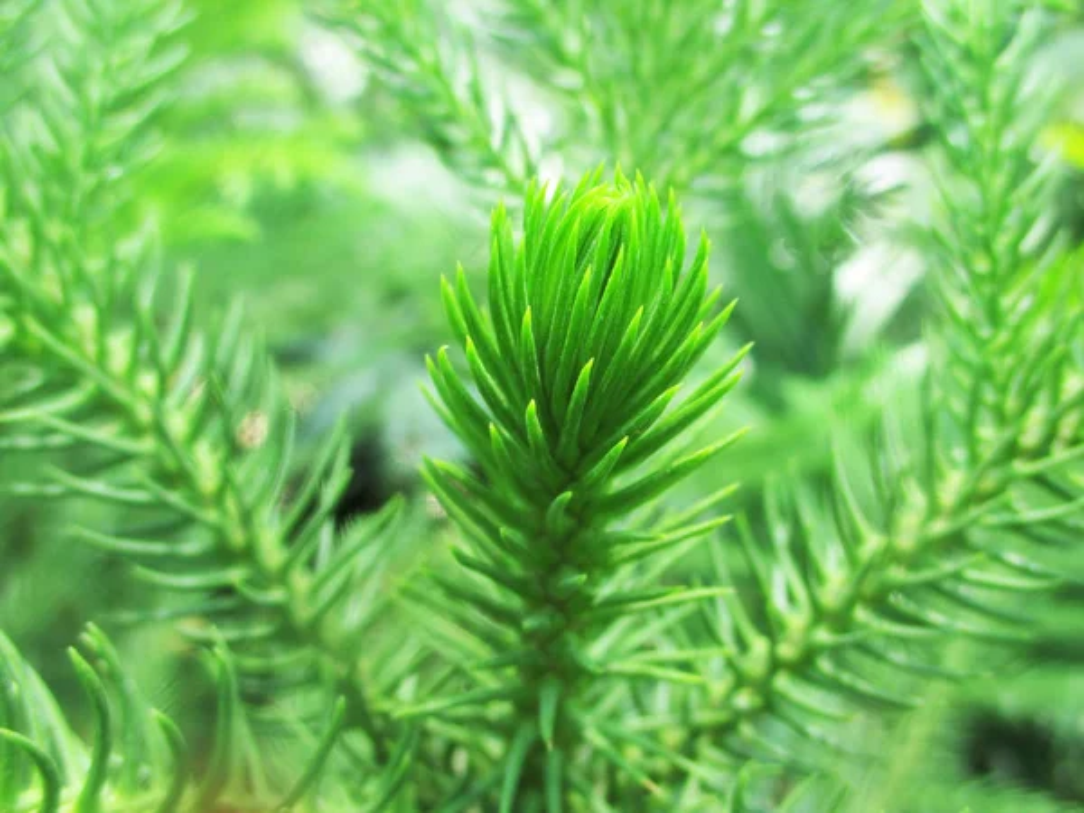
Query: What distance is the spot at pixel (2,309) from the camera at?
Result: The spot at pixel (2,309) sits about 192 mm away.
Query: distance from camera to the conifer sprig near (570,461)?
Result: Estimated at 159 mm.
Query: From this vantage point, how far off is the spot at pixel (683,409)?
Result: 156 mm from the camera.
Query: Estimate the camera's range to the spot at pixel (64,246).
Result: Close to 196 mm.
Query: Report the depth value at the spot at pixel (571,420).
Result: I'd estimate 153 mm.
